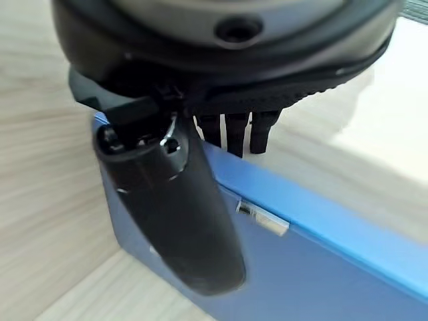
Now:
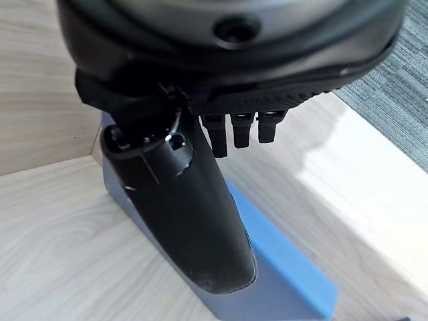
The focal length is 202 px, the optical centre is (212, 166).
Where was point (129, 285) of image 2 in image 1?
out of view
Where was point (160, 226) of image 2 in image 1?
on the gripper
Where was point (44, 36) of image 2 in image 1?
[55, 115]
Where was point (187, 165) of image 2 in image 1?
moved
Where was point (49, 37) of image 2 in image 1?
[62, 115]
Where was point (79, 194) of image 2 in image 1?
[147, 303]
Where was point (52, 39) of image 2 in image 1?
[67, 115]
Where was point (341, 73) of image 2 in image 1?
on the gripper
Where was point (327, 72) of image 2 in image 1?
on the gripper
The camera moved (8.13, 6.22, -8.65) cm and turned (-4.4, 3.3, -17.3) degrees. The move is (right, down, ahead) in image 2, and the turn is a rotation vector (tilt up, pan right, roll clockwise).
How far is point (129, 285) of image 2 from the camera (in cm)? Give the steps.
In image 1: out of view, so can't triangulate
Estimated depth: about 26.9 cm
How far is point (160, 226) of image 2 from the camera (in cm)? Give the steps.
In image 1: it moves with the camera, so can't triangulate
Estimated depth: about 6.4 cm
